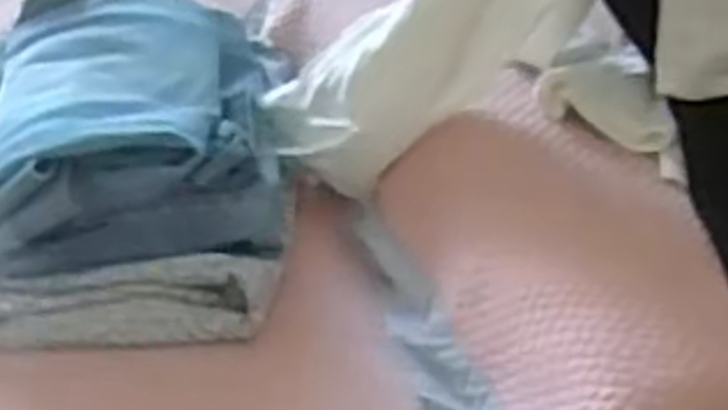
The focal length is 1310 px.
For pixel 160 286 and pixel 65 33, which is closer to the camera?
pixel 160 286

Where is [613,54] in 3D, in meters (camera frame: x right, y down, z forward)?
(0.170, -0.103, 0.887)

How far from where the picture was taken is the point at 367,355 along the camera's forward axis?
0.76 metres

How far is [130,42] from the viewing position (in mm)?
916

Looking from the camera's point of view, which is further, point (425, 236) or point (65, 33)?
point (65, 33)

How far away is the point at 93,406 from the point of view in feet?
2.34

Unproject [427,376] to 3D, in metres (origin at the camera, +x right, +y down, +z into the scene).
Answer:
(0.036, 0.097, 0.743)

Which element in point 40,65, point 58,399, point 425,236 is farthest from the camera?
point 40,65

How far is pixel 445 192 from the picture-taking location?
0.78 meters

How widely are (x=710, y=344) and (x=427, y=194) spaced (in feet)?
0.66

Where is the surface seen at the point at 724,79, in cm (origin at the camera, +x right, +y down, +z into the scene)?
(21.7, -7.6, 78.6)

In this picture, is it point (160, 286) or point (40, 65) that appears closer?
point (160, 286)

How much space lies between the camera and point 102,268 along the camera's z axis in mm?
776

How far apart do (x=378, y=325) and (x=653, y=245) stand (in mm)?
167

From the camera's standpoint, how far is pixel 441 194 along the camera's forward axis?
78.5 centimetres

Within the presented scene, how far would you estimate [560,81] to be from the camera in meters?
0.84

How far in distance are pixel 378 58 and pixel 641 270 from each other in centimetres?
20.3

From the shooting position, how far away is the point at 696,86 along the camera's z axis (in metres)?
0.80

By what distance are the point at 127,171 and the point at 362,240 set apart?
16.0 cm

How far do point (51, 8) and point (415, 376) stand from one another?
41.7cm

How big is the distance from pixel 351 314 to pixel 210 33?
0.843ft

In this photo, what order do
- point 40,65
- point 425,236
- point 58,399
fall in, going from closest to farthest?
1. point 58,399
2. point 425,236
3. point 40,65

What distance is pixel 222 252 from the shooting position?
2.557 ft
